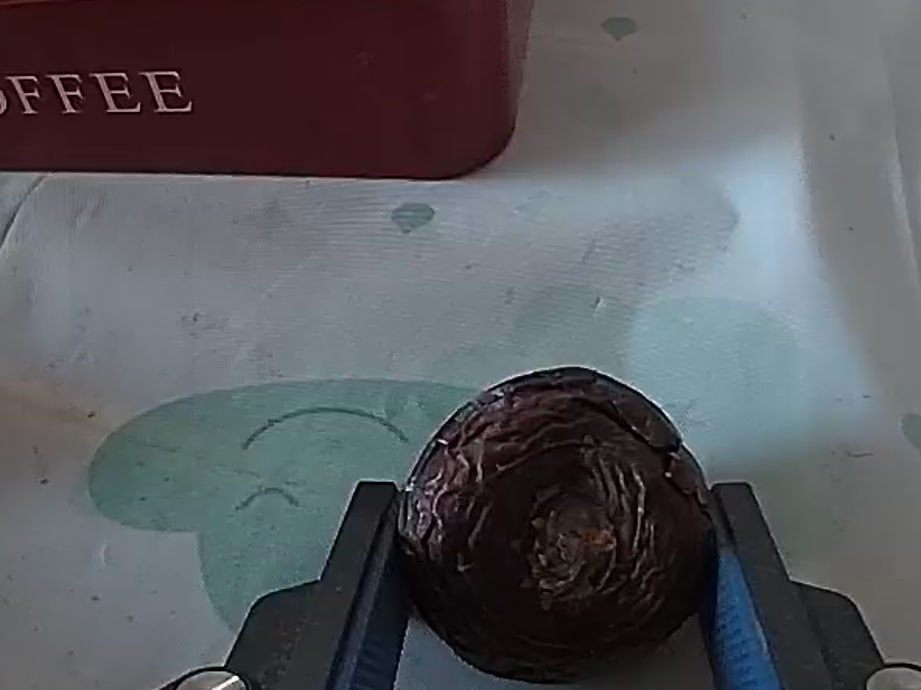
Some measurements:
To centre the tin @ (120,100) by extending the frame, which side should I extend, left or right?
Left

If the tin @ (120,100) were dragged vertically to the bottom of the photo, would the bottom-left quarter contain it?
Yes

